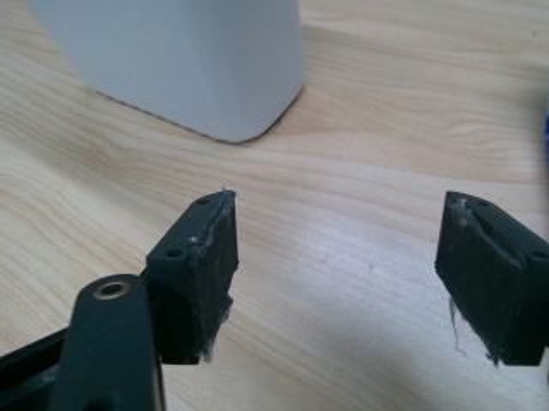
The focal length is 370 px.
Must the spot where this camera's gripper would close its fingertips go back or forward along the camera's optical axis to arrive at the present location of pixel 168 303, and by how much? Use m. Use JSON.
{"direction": "back", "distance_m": 0.036}

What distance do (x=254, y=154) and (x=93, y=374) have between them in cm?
15.1

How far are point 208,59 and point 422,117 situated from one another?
0.370 ft

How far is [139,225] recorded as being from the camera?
0.182m

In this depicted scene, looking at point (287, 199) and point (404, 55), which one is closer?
point (287, 199)

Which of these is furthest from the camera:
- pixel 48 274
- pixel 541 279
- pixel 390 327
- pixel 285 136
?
pixel 285 136

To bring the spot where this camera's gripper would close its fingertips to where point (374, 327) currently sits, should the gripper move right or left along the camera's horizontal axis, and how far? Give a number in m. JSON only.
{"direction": "right", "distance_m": 0.019}

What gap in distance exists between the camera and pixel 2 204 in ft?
0.669

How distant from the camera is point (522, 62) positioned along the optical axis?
0.671 ft

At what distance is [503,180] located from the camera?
16.2 centimetres

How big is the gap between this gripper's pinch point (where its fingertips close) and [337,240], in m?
0.050

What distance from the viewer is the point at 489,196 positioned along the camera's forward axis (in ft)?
0.522

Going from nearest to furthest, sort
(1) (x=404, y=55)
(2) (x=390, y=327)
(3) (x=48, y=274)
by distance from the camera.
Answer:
(2) (x=390, y=327) < (3) (x=48, y=274) < (1) (x=404, y=55)

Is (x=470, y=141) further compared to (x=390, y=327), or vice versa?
(x=470, y=141)

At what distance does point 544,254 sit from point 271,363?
0.326 feet

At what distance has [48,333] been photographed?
15.8cm

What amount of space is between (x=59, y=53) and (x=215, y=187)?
0.188 meters

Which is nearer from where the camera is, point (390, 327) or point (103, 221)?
point (390, 327)

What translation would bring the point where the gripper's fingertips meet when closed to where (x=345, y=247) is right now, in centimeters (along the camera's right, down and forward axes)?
(1.2, 0.9, 4.6)

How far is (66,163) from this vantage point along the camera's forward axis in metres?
0.214

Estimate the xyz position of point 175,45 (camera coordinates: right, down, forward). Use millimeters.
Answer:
(-40, -66, 157)

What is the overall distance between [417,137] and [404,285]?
0.265 ft

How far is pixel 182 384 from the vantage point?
13.8 cm

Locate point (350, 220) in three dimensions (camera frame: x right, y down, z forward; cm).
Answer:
(3.4, 0.7, 16.4)

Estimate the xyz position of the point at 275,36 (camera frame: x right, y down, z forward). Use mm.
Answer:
(1, -77, 170)

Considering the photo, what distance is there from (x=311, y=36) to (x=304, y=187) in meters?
0.127

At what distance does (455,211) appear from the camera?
91 mm
